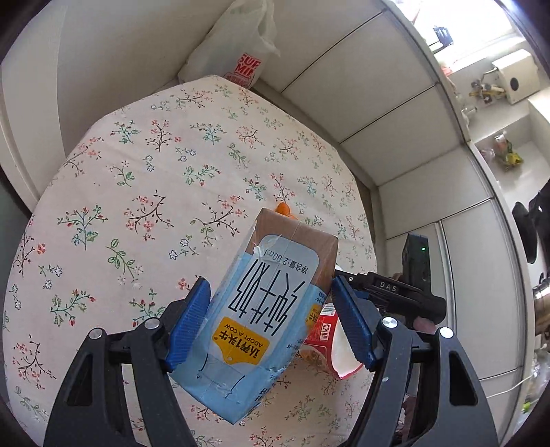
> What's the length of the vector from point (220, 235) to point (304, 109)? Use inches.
35.2 in
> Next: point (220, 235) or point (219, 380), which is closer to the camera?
point (219, 380)
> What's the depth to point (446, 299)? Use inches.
23.4 in
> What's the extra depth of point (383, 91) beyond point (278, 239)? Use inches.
23.3 in
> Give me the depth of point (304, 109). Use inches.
35.2 in
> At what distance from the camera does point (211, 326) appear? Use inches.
3.7 in
